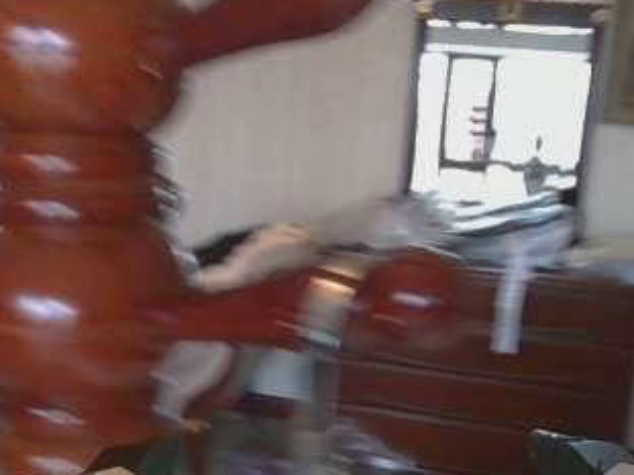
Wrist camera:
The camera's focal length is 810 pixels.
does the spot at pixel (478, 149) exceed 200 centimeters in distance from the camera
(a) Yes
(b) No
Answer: (a) Yes
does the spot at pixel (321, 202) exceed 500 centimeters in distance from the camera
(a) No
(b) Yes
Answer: (a) No
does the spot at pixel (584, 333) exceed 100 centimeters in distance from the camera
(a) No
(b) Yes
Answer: (b) Yes
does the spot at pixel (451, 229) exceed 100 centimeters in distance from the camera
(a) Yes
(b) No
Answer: (a) Yes
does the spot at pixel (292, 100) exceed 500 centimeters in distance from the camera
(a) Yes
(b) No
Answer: (b) No
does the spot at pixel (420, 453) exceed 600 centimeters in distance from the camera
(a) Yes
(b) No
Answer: (b) No
